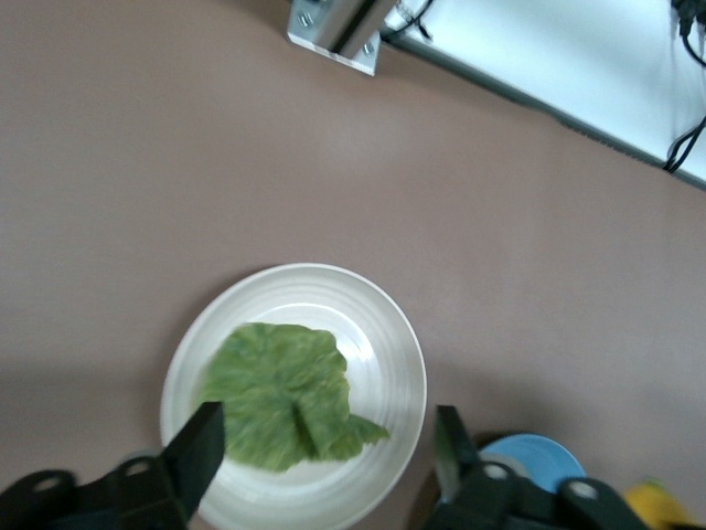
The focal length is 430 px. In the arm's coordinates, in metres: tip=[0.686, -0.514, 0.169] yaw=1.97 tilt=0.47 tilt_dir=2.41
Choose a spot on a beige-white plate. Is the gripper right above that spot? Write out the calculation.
Beige-white plate: at (317, 496)
Where the gripper would land: (251, 378)
Error right in the picture ≈ 0.049 m
Error up in the picture ≈ -0.091 m
Picture right, in the arm's axes = (cos(yaw), sin(yaw)) = (cos(1.97), sin(1.97)) = (-0.389, 0.921)
Picture up, in the arm's axes = (-sin(yaw), cos(yaw)) = (-0.921, -0.389)
Move = error right * picture right + error up * picture up = 0.049 * (-0.389, 0.921) + (-0.091) * (-0.921, -0.389) = (0.065, 0.081) m
Goal = tip + move = (0.686, -0.514) + (0.065, 0.081) = (0.751, -0.433) m
Length of the move = sqrt(0.065^2 + 0.081^2) = 0.104 m
Lined up (within 0.02 m)? 0.104 >= 0.02, so no
